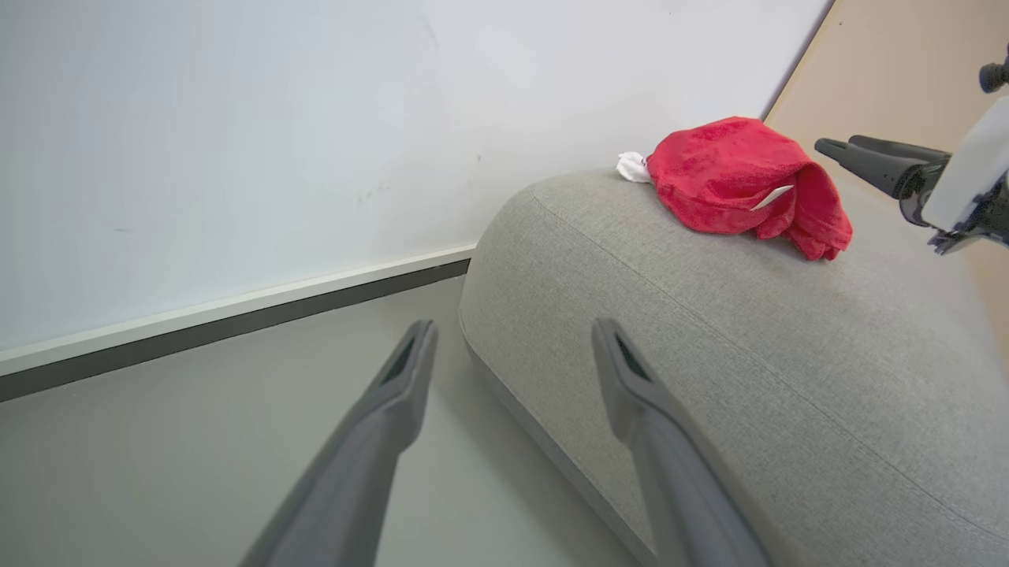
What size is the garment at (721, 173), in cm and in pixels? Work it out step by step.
Physical span ≈ 19.3 cm
Edge pixels: (651, 155), (840, 204)
Apparent span = √((840 - 651)² + (204 - 155)²) = 195 px
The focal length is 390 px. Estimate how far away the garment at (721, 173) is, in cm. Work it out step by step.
Depth = focal length × physical span / apparent span = 390 × 19.3 / 195 = 38.6 cm
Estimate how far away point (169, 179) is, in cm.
40.7
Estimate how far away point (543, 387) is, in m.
0.441
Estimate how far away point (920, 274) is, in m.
0.442
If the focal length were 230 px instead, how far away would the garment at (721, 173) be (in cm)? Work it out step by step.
Depth = focal length × physical span / apparent span = 230 × 19.3 / 195 = 22.8 cm
